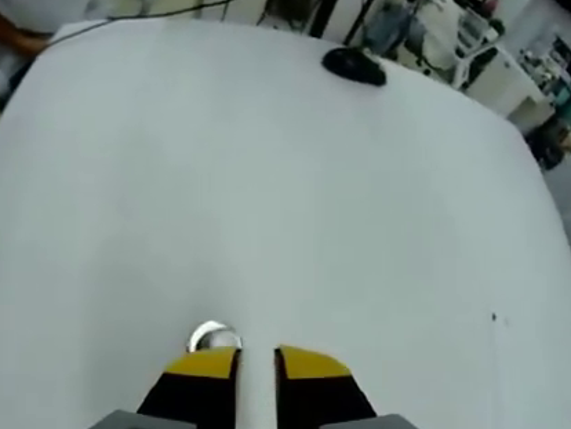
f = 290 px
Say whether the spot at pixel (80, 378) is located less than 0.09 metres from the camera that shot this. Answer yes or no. no
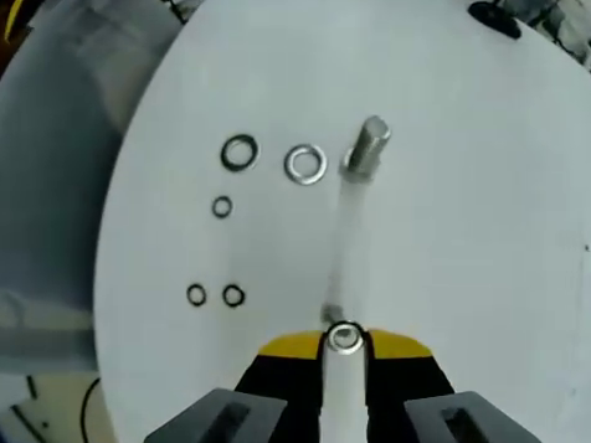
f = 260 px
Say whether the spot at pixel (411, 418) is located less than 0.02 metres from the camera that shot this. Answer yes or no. no
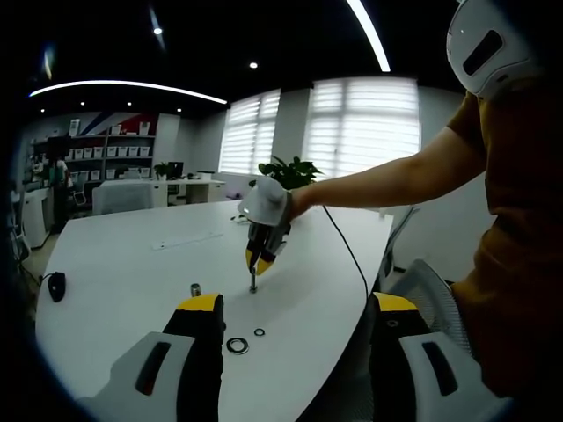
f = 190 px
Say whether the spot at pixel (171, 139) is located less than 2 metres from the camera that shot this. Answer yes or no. no
